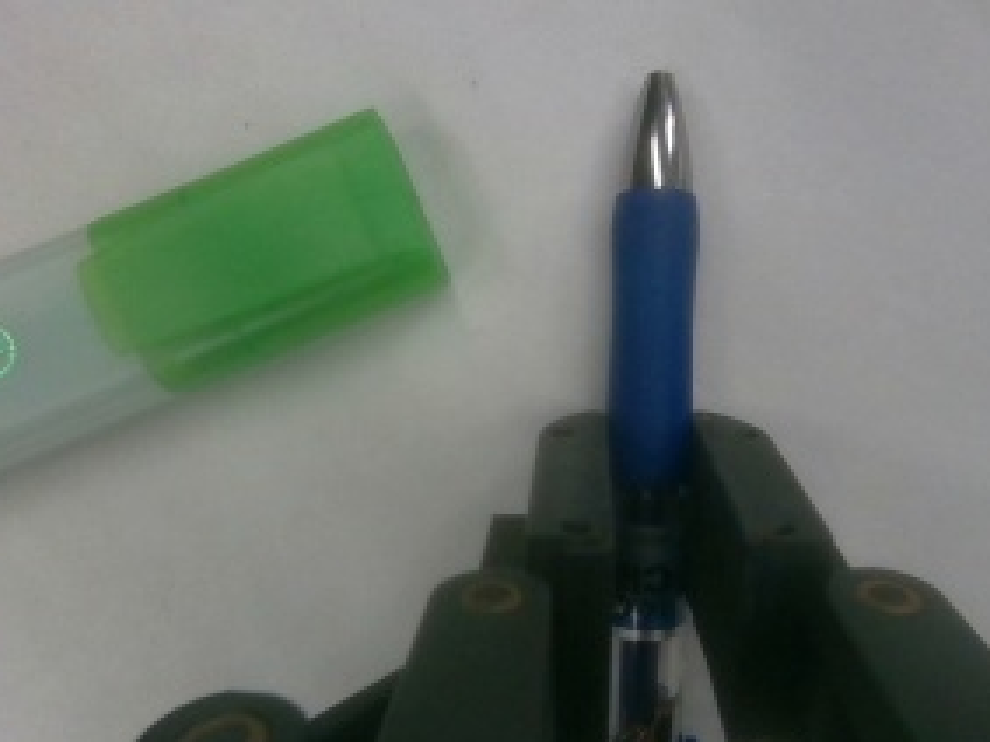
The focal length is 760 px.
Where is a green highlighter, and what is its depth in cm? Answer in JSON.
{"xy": [201, 281], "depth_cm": 9.5}
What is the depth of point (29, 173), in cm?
10.8
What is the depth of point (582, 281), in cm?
11.1
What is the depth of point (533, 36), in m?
0.108
